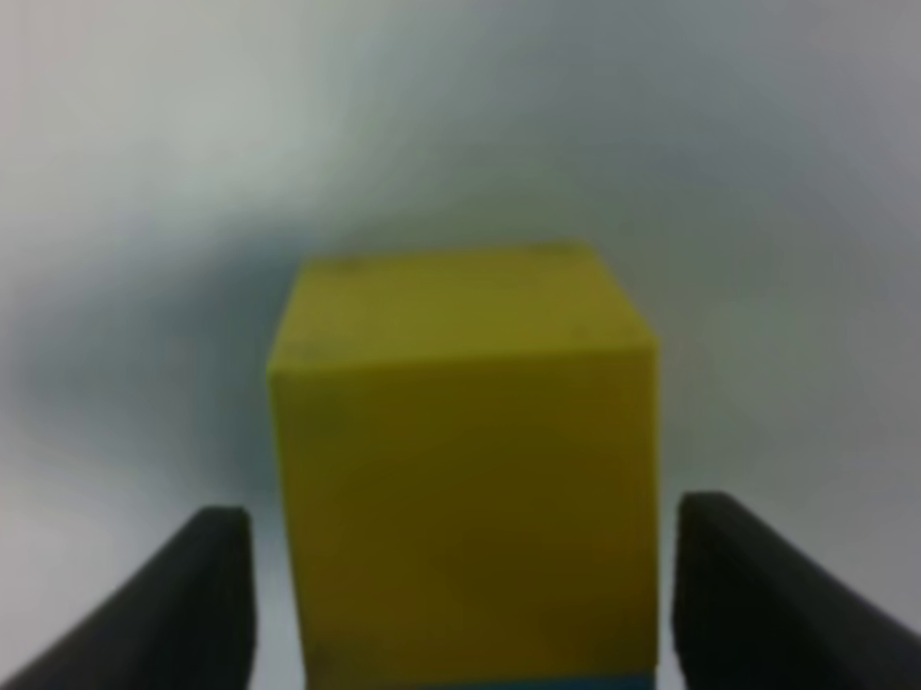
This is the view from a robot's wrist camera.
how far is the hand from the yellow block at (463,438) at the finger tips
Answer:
About 0.027 meters straight-line.
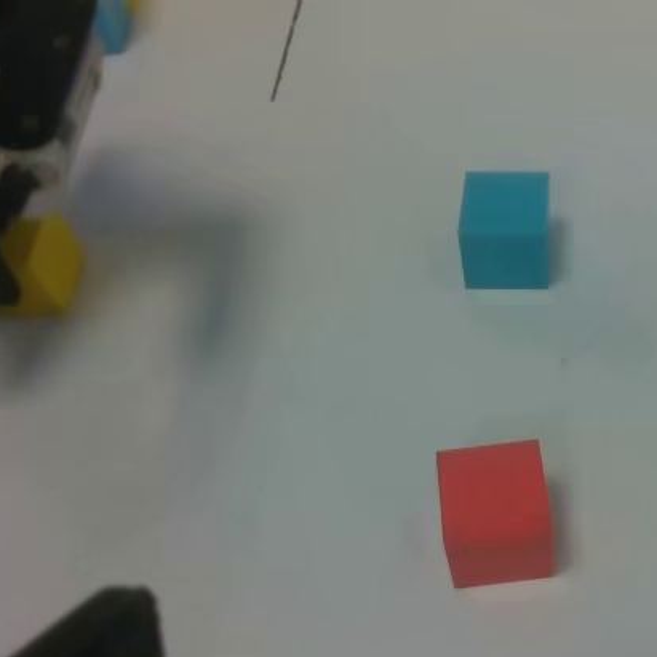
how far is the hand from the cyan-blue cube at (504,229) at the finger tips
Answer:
About 0.338 meters straight-line.
